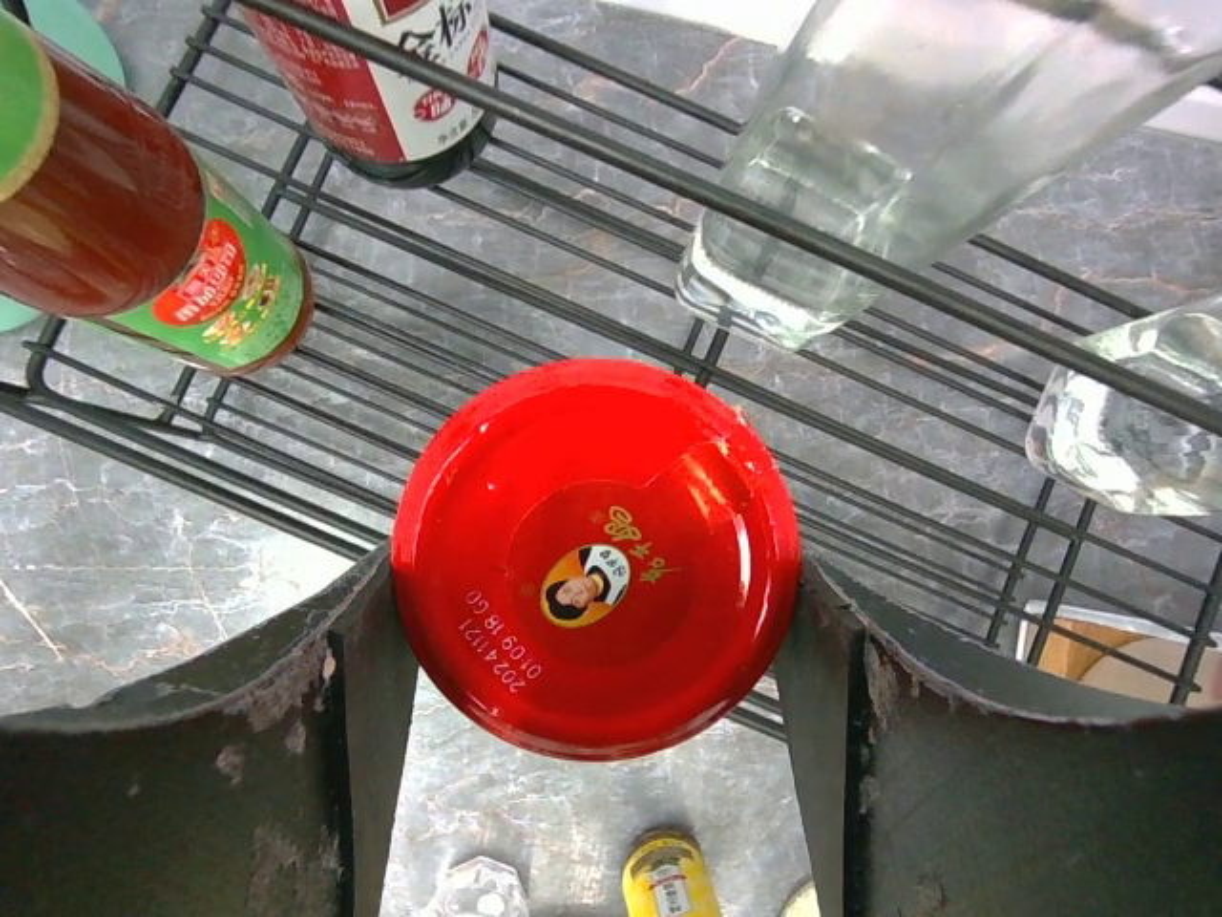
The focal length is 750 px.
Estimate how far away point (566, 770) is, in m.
0.392
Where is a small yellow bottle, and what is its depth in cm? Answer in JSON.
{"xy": [669, 883], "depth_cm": 33.6}
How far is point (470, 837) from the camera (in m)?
0.387
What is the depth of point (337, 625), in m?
0.097
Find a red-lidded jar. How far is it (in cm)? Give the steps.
Position in the image: (596, 549)
Endpoints: (404, 614), (791, 504)
Apparent size = sqrt((791 - 404)^2 + (614 - 504)^2) = 402 px
Physical size ≈ 6.4 cm
Distance from the camera = focal length * physical size / apparent size = 750 * 6.4 / 402 = 11.9 cm
